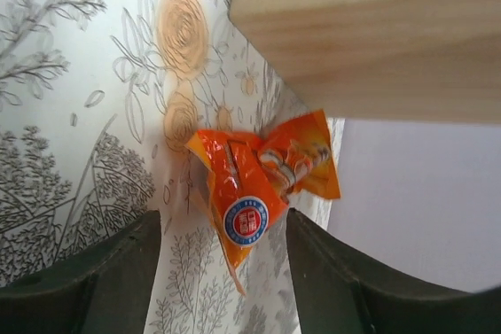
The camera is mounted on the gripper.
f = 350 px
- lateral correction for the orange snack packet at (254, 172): right
